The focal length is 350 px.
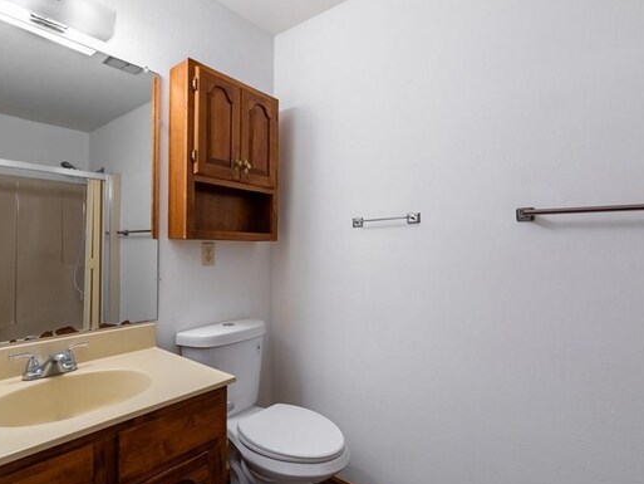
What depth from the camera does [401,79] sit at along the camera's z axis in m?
1.59

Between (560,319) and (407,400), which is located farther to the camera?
(407,400)

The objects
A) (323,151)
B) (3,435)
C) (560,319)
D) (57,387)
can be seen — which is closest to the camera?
(3,435)

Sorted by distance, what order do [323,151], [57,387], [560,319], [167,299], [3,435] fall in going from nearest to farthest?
[3,435], [57,387], [560,319], [167,299], [323,151]

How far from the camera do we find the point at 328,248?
181 centimetres

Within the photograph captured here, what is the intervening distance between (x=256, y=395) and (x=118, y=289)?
82 centimetres

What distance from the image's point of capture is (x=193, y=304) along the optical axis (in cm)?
162

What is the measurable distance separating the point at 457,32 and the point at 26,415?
6.64 ft

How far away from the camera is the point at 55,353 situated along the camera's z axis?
1.14m

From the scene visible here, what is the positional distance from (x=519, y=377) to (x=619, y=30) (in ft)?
3.99

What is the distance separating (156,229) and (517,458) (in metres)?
1.69

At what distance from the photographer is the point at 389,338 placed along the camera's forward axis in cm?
160

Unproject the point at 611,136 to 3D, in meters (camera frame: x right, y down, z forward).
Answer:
(0.95, -0.34, 1.17)

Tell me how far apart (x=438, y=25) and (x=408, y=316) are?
125 cm

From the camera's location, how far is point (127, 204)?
139cm

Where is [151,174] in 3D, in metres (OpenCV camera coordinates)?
(-0.73, -0.29, 1.46)

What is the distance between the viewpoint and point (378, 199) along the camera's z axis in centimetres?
165

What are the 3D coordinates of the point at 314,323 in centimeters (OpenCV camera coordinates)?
(-4, 44, 185)

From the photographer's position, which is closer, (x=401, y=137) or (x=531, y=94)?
(x=531, y=94)

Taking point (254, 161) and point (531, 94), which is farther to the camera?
point (254, 161)

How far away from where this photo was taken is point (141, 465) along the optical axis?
878 mm

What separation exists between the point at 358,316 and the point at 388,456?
65 cm

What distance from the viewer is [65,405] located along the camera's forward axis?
1055 millimetres
